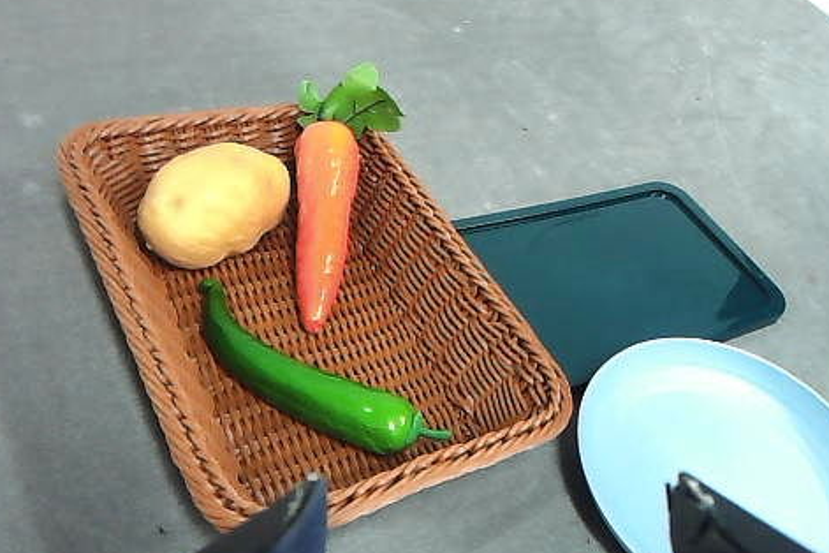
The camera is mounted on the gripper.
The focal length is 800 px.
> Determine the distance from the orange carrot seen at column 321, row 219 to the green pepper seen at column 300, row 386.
approx. 0.116 metres
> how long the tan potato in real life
approx. 0.090 metres
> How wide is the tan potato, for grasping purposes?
approx. 0.063 metres
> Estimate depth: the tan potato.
approx. 0.447 metres
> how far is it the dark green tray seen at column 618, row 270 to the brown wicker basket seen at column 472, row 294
approx. 0.172 metres
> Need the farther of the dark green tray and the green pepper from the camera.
the dark green tray
